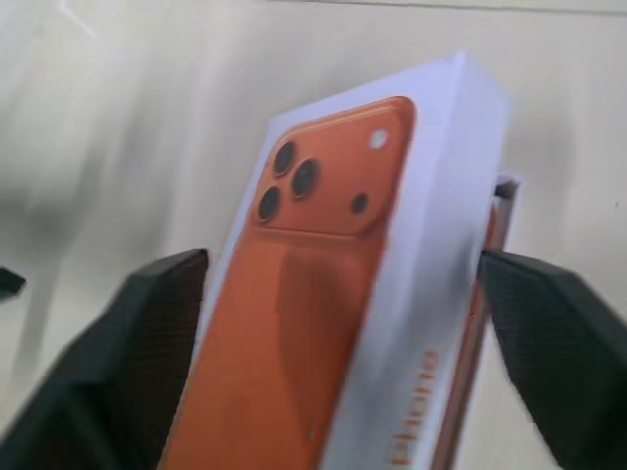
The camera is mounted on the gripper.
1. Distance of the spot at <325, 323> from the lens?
9.6 centimetres, roughly.
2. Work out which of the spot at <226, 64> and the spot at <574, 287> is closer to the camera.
The spot at <574, 287> is closer to the camera.
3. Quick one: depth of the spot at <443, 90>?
Estimated at 10.5 centimetres.
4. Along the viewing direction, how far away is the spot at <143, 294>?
The camera is 6.9 centimetres from the spot at <143, 294>.
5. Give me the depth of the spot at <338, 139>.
I'd say 12.6 centimetres.
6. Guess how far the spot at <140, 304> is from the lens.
Its depth is about 6.6 centimetres.
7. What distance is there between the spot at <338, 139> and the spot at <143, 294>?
My estimate is 8.1 centimetres.
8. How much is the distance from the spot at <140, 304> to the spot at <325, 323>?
Looks like 4.6 centimetres.
